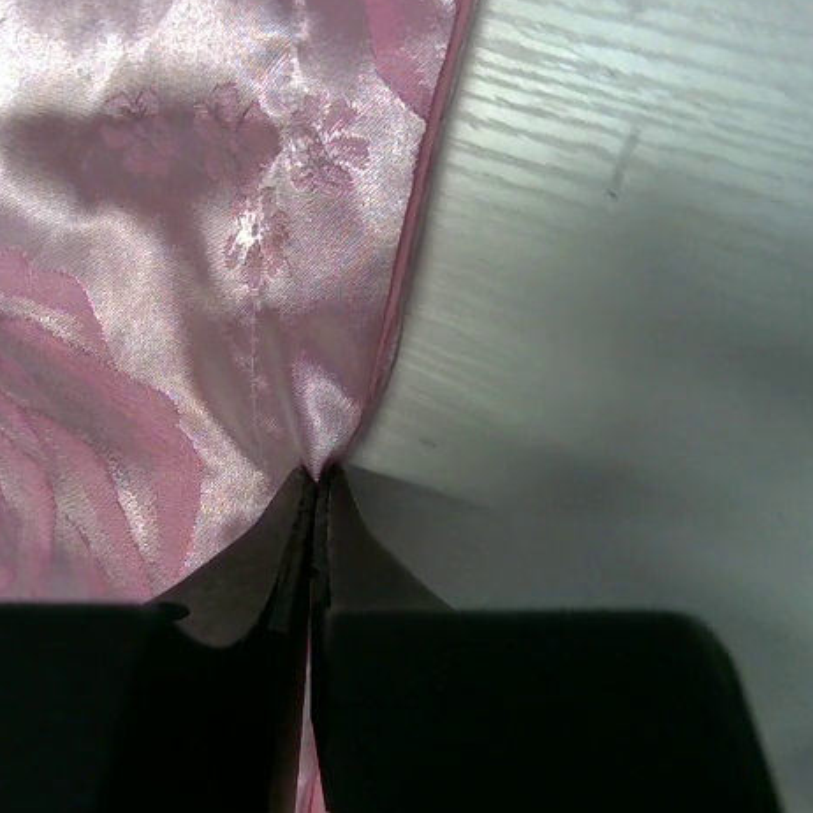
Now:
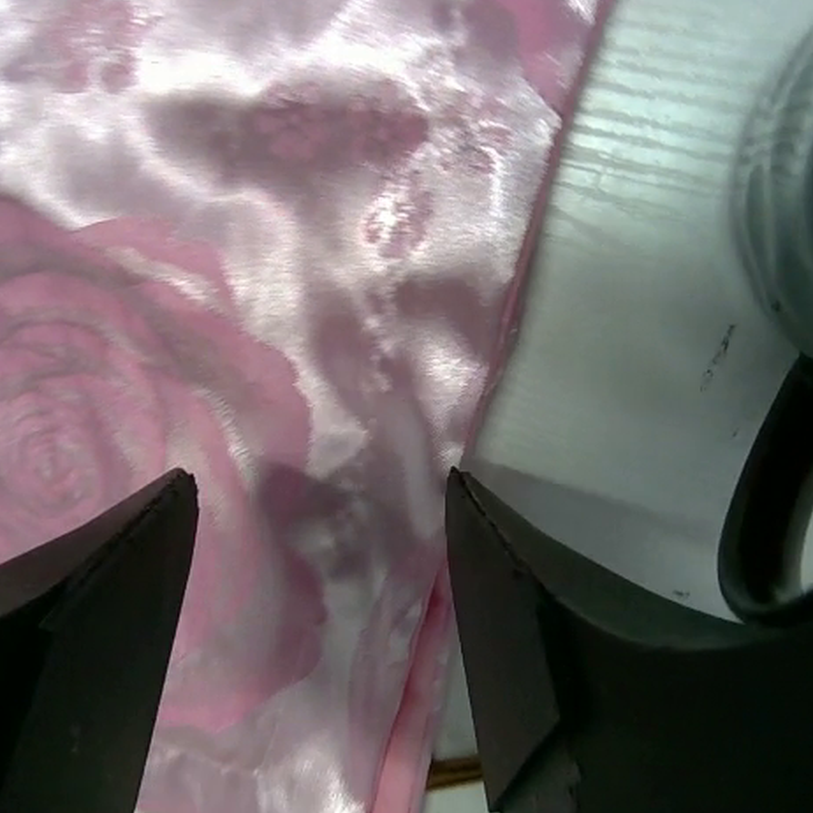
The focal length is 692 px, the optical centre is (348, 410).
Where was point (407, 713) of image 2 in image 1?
out of view
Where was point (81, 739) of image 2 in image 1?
on the gripper
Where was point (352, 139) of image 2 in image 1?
moved
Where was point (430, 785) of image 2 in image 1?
out of view
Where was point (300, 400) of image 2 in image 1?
moved
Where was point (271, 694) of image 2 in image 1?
out of view
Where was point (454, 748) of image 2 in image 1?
out of view
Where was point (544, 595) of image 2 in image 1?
on the gripper
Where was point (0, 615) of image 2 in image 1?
on the gripper
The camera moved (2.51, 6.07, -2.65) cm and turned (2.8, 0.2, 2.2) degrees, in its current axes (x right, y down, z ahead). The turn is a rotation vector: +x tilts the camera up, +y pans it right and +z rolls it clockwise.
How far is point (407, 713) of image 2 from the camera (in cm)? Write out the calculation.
Same point in image 1: out of view, so can't triangulate
Depth by eye ≈ 18.2 cm
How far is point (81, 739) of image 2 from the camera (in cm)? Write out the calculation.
Same point in image 1: it moves with the camera, so can't triangulate
Depth by eye ≈ 8.7 cm
